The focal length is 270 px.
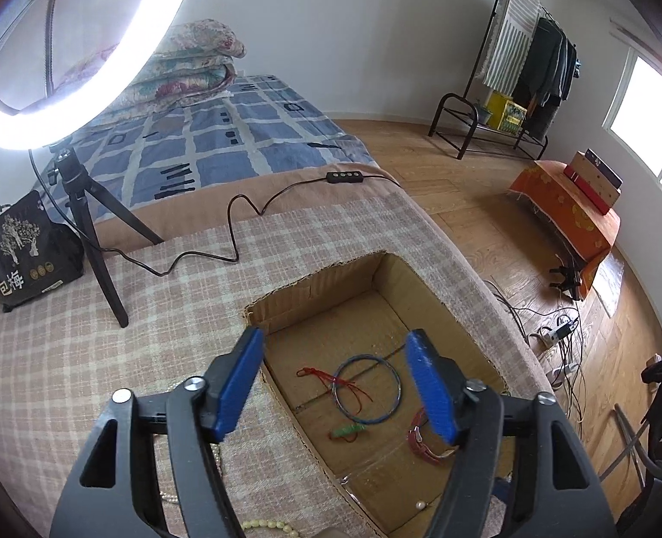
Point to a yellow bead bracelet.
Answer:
(272, 525)

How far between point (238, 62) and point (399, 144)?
1035 millimetres

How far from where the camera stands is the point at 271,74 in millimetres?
1134

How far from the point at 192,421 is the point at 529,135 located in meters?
2.636

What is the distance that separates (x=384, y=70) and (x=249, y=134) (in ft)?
4.357

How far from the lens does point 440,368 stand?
0.083 meters

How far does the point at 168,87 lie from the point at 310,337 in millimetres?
936

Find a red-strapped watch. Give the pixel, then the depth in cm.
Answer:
(422, 448), 18.6 cm

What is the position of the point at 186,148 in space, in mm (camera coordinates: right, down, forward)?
(-344, -285, 516)

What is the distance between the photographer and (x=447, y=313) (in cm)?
24.1

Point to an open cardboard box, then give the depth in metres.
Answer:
[315, 276], 0.245 metres

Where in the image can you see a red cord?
(319, 375)

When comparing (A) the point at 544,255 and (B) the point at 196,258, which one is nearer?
(B) the point at 196,258

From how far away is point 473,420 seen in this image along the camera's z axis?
58mm

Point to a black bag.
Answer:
[27, 251]

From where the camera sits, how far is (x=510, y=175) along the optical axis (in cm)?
157.1

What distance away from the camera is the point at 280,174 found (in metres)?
0.446

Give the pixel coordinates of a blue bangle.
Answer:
(366, 388)

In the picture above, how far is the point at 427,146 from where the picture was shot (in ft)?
4.913

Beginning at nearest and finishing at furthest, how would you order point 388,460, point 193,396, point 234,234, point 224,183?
point 193,396, point 388,460, point 234,234, point 224,183

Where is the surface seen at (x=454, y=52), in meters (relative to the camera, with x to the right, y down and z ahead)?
(0.914, -1.602, 1.305)

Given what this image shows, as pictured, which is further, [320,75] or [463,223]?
[320,75]

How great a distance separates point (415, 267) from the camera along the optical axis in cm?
35.3
